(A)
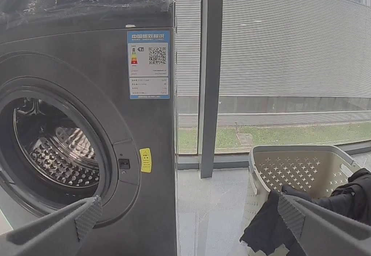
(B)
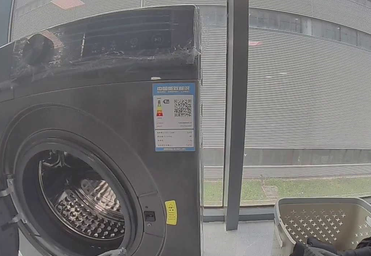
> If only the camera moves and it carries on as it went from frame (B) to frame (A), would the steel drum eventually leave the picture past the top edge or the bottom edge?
the top edge
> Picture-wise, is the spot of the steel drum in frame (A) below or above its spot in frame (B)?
above
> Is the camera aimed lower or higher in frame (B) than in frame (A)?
higher
